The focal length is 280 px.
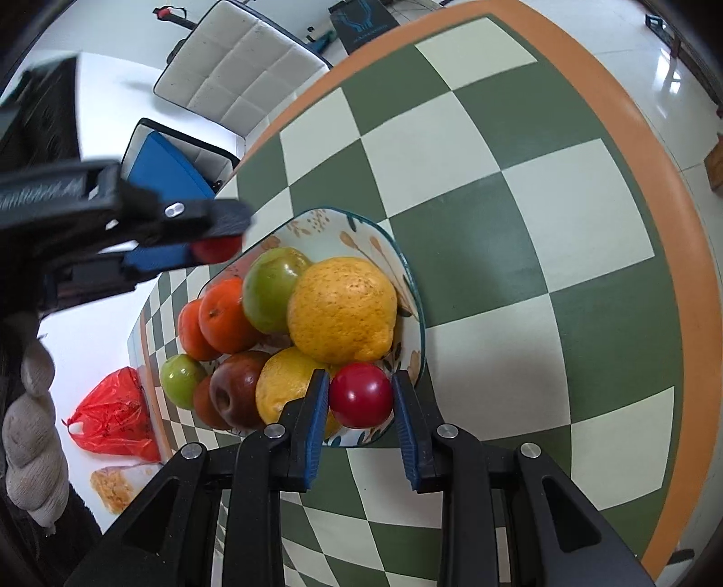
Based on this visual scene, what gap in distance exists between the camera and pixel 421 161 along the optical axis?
0.533ft

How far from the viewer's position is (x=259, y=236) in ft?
0.827

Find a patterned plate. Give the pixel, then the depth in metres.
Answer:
[409,289], 0.139 metres

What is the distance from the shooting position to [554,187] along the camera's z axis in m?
0.118

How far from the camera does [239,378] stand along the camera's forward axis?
0.175 meters

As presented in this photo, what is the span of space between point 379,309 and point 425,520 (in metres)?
0.167

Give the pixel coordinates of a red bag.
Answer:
(113, 420)

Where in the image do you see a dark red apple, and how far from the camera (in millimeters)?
(237, 391), 172 millimeters

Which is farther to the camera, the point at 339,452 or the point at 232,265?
the point at 232,265

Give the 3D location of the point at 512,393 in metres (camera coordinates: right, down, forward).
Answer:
(0.086, 0.049, 0.135)

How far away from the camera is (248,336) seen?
0.200m

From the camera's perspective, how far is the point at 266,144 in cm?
25.3

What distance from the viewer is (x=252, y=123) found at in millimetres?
760

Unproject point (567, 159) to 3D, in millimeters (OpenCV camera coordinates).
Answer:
(120, -85, 111)

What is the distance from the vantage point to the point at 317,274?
0.128 meters

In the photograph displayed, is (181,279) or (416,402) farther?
(181,279)

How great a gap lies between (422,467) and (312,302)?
0.085 m

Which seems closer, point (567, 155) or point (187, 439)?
point (567, 155)

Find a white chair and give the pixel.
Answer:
(240,72)

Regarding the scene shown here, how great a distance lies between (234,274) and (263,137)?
171mm

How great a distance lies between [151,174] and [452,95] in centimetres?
100.9
